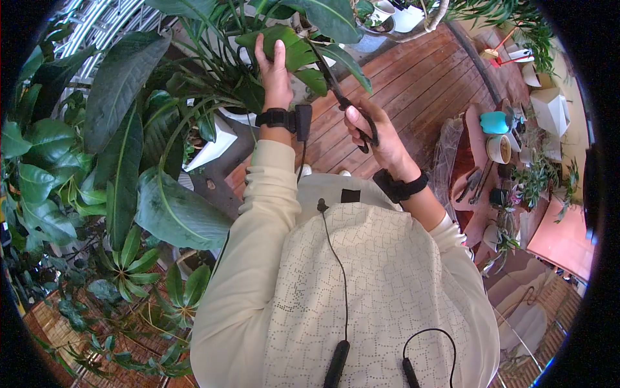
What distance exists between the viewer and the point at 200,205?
283mm

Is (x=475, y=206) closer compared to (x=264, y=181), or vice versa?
(x=264, y=181)

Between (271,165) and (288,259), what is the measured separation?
6.16 inches

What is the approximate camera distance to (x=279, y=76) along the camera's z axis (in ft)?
1.00

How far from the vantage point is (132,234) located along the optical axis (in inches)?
19.81

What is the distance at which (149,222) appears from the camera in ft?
1.01

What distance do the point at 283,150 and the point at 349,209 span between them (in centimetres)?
14.5

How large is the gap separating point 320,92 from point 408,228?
0.27 m

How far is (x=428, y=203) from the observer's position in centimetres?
27.6

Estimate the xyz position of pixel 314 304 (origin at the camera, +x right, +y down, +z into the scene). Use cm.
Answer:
(1.7, 10.8, 17.3)

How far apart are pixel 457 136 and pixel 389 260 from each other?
133.0 centimetres

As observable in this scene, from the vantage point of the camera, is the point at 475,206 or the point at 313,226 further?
the point at 475,206

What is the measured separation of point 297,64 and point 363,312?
375 millimetres

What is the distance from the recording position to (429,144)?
48.99 inches

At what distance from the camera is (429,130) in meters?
1.23

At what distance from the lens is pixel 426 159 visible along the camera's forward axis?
1.26 meters

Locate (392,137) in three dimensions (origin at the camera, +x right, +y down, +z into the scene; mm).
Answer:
(137, -82, 255)

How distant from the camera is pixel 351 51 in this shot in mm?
1156

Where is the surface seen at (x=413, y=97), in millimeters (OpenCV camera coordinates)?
(889, -740, 1188)

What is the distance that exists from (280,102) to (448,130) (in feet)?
4.58
